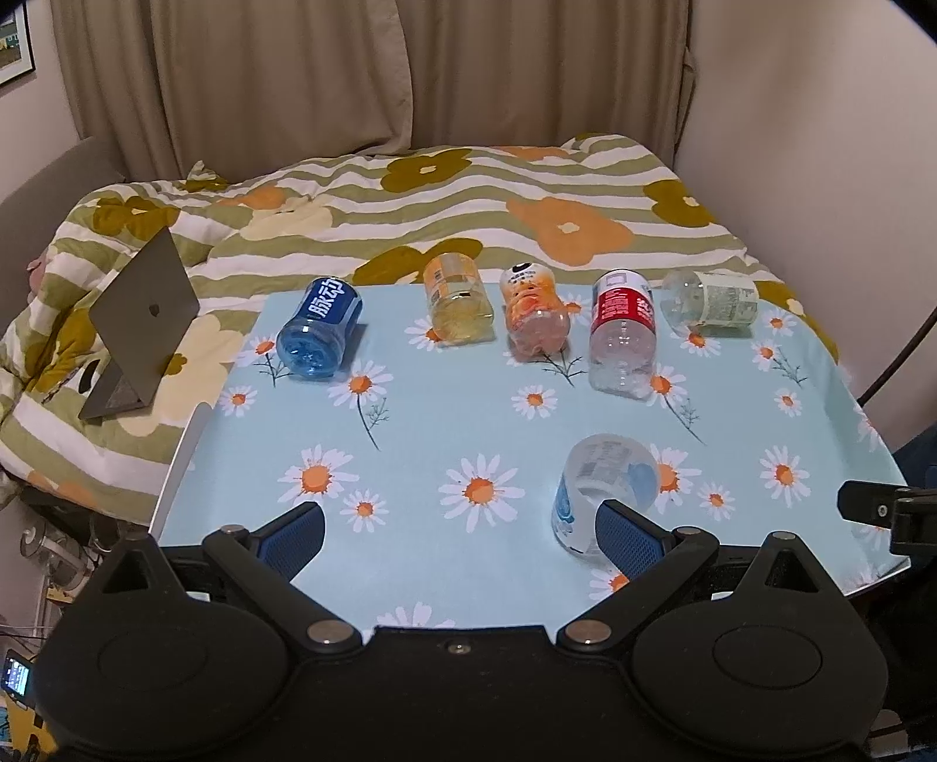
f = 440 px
Query: Is the sign of range_to(the grey laptop seen at (141, 329)) minus range_to(the orange cup seen at (533, 311)) positive or negative?
Result: Positive.
Query: If this image were displayed mirrored, would the grey laptop seen at (141, 329) show up on the right or left half?
Result: Right.
Query: A bar sliding in from the right side of the image would reach which one last, the grey laptop seen at (141, 329) or the green-label cup seen at (712, 302)?
Result: The grey laptop.
Query: Placing cropped thumbnails of the yellow cup seen at (457, 299) and the green-label cup seen at (712, 302) side by side in their original left-to-right order, which would be at the left end, the yellow cup seen at (457, 299) or the green-label cup seen at (712, 302)?
Result: The yellow cup.
Query: Making a collage where they overlap and the real depth order is kept, which of the green-label cup seen at (712, 302) or the grey laptop seen at (141, 329) goes behind?
Result: The grey laptop.
Query: Which way would a fan aimed from the red-label cup seen at (621, 334) at the blue cup seen at (320, 329) push the air, right or left as seen by the camera?
Result: Left.
